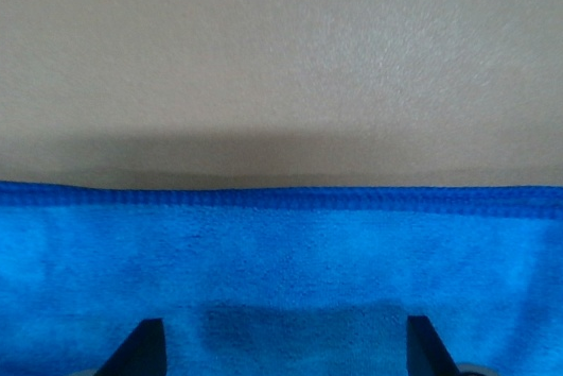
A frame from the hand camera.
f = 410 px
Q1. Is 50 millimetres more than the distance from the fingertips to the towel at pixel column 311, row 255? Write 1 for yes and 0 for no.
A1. 1

